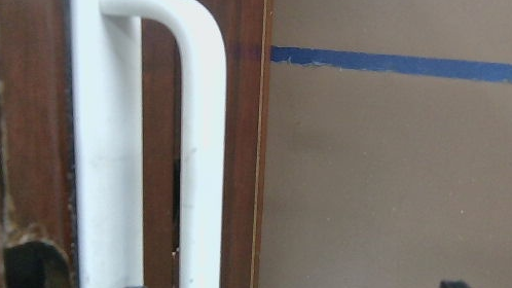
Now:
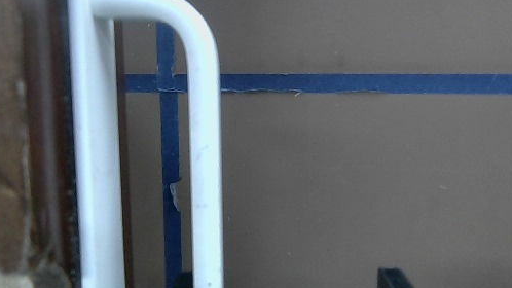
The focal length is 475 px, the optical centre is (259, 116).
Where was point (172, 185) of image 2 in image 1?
out of view
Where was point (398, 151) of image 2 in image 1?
out of view
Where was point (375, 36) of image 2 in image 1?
out of view
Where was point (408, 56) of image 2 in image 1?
out of view
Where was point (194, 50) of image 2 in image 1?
moved
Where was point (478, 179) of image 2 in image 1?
out of view
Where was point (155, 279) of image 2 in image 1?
out of view
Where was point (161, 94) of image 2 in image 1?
out of view
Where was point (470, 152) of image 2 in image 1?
out of view
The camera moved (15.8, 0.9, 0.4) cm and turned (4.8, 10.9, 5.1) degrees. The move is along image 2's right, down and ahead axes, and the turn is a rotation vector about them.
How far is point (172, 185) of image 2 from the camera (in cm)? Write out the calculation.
In image 1: out of view, so can't triangulate
Depth ≈ 26.1 cm
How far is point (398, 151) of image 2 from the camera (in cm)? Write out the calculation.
In image 1: out of view, so can't triangulate
Depth ≈ 24.1 cm
